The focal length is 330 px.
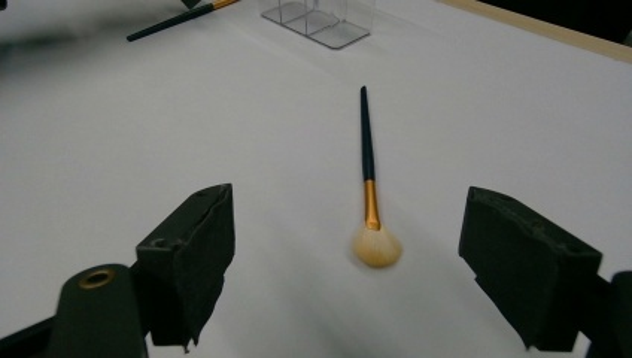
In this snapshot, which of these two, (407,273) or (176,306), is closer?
(176,306)

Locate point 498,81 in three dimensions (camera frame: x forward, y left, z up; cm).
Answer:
(28.2, -16.0, 8.6)

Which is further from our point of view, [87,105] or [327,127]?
[87,105]

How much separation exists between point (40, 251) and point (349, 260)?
174mm

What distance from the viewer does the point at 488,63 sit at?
303mm

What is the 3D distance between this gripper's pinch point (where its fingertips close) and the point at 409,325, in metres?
0.080

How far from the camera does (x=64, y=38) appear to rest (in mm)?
359

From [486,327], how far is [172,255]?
5.76 inches

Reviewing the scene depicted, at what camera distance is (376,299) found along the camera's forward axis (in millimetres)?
159

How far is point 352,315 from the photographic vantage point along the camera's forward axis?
15.4 centimetres

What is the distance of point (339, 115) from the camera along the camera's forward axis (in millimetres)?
256

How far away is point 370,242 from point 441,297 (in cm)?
4.4

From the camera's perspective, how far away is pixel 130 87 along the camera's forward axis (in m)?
0.292

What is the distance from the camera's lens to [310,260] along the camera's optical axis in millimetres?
174

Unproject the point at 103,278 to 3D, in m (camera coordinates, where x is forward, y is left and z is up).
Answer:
(0.065, 0.043, -0.020)

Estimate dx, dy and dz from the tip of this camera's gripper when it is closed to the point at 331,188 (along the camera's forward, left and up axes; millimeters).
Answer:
(94, -1, 1)

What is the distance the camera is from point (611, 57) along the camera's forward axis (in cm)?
30.7

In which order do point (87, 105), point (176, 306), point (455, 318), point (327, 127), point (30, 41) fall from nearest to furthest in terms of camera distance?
point (176, 306) → point (455, 318) → point (327, 127) → point (87, 105) → point (30, 41)

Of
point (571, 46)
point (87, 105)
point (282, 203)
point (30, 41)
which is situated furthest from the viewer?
point (30, 41)

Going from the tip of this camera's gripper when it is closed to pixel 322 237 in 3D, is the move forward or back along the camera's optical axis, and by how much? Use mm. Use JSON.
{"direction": "forward", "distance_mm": 70}

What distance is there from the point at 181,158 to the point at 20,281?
0.109 meters

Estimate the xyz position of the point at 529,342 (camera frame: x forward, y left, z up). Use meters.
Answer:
(0.072, -0.048, -0.036)

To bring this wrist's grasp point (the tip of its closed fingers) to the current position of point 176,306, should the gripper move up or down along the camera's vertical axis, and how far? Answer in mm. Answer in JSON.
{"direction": "down", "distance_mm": 20}

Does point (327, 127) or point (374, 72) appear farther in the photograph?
point (374, 72)

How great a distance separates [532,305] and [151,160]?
0.759 feet

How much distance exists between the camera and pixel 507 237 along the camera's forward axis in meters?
0.077

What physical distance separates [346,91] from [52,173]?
8.93 inches
